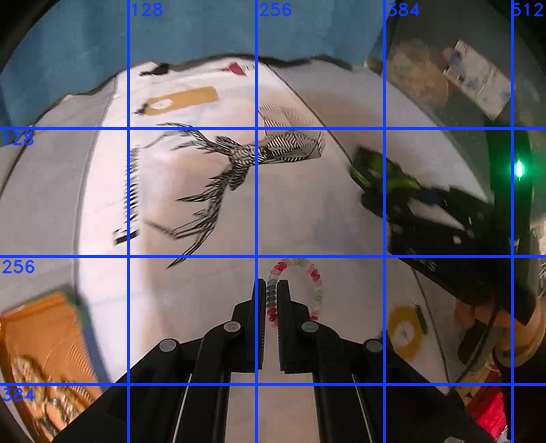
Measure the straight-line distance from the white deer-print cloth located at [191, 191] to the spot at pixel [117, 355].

16.1 cm

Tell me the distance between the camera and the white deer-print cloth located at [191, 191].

18.3 cm

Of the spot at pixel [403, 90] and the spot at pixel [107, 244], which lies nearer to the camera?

the spot at pixel [107, 244]

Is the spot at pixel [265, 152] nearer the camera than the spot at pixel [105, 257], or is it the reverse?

the spot at pixel [105, 257]

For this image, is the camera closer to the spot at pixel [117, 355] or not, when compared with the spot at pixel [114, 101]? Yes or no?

yes

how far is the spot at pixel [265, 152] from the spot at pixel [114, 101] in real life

31.1 cm

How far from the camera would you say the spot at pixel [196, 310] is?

14.1 cm

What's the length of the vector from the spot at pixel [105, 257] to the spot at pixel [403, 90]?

69.3 cm

